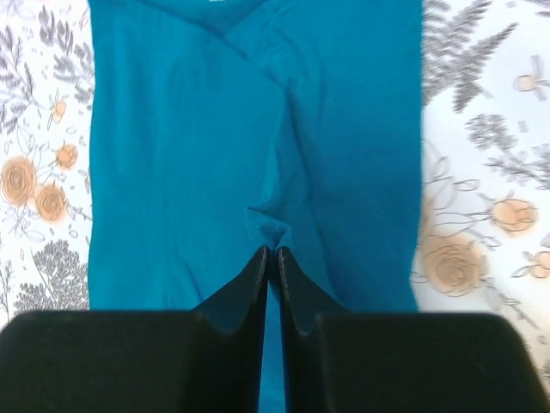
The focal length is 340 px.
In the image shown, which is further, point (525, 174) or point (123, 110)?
point (123, 110)

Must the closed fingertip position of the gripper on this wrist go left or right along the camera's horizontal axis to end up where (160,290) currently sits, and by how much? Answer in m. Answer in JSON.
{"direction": "left", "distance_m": 0.072}

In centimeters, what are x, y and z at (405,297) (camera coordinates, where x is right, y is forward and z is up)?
(6.8, 17.7, -4.6)

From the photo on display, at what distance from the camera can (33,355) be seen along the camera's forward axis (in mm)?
32

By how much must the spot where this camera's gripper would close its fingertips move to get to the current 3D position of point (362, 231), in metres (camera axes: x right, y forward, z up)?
(0.049, 0.034, 0.008)

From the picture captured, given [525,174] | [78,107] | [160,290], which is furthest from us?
[78,107]

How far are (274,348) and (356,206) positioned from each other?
9.1 centimetres

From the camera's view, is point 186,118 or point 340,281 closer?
point 340,281

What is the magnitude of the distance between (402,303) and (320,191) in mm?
74

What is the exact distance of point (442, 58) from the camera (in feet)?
0.581

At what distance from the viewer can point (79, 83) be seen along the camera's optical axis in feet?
0.832

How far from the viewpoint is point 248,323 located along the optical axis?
71 millimetres

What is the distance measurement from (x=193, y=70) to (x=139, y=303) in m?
0.153

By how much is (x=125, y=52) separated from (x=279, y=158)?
0.442ft

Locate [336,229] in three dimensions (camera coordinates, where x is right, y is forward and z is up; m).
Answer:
(0.034, 0.187, -0.010)

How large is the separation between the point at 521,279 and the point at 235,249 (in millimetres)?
150

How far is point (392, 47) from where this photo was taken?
0.180 metres

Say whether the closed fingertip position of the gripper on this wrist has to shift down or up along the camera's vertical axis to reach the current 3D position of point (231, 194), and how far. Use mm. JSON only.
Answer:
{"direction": "up", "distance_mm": 29}

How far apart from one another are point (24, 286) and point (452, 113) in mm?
329

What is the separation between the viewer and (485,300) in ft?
0.556

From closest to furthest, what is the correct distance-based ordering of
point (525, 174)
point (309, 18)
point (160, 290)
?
point (525, 174)
point (309, 18)
point (160, 290)

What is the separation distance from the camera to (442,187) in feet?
0.579

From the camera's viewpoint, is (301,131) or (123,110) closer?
(301,131)

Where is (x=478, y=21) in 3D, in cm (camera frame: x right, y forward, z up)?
(10.5, 17.2, 9.7)

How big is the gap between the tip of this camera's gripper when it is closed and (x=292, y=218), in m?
0.042

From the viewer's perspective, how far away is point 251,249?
0.199 meters

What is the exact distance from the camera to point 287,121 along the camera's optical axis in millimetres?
194
